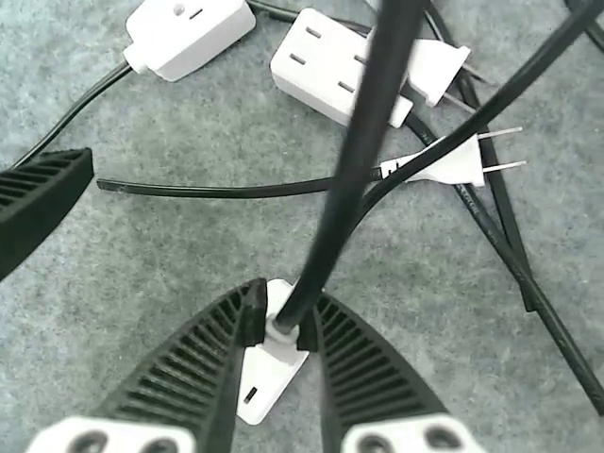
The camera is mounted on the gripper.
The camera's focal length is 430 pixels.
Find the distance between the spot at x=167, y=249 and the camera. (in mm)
187 millimetres.
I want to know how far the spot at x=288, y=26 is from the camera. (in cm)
19 centimetres.
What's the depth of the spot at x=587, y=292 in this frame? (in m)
0.16 metres.
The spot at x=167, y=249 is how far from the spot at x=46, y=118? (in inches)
3 inches.
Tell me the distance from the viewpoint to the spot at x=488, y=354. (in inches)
6 inches.
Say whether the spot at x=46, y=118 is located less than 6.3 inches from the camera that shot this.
No.
